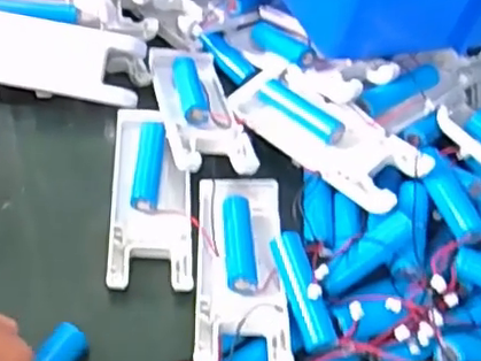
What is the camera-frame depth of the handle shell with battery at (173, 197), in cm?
34.1
